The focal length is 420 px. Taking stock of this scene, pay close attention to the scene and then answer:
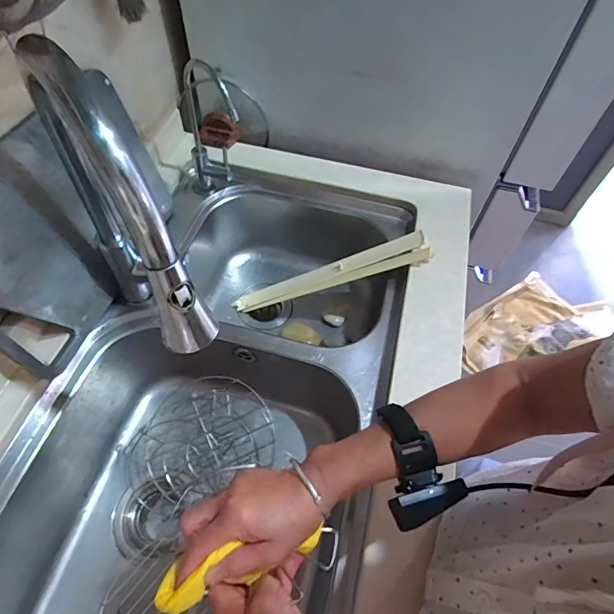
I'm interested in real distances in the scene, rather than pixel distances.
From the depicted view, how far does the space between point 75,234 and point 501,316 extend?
1.464 metres

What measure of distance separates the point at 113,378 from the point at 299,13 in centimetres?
60.8

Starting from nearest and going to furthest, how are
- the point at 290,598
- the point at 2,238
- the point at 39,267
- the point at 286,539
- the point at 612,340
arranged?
the point at 612,340, the point at 286,539, the point at 290,598, the point at 2,238, the point at 39,267

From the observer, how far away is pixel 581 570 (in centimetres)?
26.4

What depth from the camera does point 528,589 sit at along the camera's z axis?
0.298 m

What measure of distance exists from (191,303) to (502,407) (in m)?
0.291

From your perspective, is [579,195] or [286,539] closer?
[286,539]

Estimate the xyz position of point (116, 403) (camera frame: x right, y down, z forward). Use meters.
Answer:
(-0.308, 0.155, 0.682)

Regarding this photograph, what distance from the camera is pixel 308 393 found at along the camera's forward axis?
753 millimetres

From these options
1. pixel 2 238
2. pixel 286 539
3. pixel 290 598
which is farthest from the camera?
pixel 2 238

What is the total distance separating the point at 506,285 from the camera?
5.573 ft

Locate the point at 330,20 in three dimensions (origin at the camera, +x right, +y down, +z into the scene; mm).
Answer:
(32, -381, 561)

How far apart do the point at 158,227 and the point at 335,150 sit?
61.9 cm

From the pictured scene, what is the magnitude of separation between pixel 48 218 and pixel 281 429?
1.540 feet

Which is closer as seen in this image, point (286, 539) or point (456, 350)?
point (286, 539)

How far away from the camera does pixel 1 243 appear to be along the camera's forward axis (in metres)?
0.474

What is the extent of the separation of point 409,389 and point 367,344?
102 millimetres

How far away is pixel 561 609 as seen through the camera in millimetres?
256

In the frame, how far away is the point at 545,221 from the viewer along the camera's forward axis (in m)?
1.865

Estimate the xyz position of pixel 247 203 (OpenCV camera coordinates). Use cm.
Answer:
(-11.4, -19.9, 81.3)

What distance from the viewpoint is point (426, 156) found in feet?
2.602

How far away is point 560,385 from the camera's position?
36.0cm

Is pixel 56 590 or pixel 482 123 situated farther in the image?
pixel 482 123
